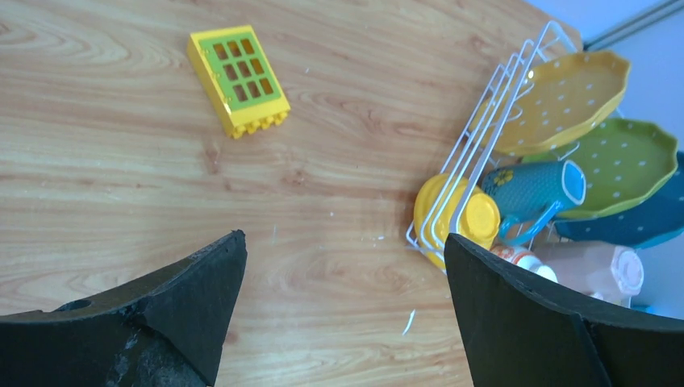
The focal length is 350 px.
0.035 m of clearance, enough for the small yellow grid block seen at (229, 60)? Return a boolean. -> False
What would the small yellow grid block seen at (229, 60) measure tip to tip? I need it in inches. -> 4.1 in.
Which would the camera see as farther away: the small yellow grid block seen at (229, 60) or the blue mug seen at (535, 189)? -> The blue mug.
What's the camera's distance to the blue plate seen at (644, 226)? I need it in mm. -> 467 mm.
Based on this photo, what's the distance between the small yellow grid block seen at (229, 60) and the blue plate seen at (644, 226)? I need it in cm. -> 56.0 cm.
